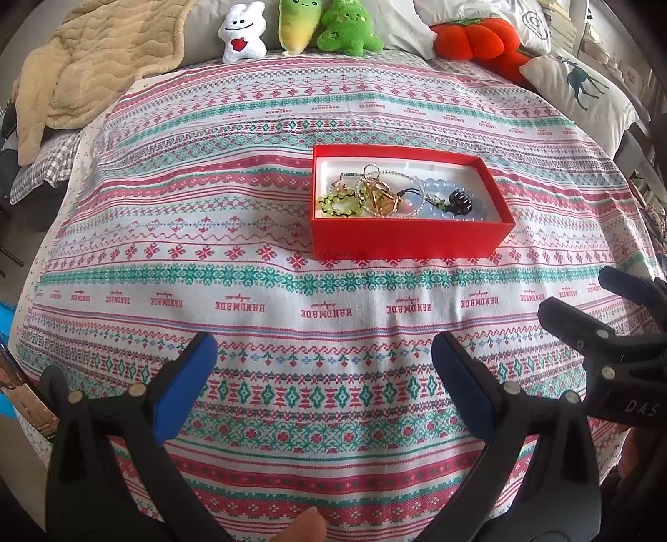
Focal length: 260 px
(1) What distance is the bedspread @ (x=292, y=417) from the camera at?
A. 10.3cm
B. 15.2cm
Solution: B
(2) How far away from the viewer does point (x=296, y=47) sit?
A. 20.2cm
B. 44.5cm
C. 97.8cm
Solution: B
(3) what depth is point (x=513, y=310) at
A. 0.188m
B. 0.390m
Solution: A
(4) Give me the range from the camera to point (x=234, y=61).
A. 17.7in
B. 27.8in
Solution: A
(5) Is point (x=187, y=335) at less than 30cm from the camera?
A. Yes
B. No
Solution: A
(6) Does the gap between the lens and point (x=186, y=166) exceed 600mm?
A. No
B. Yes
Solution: A
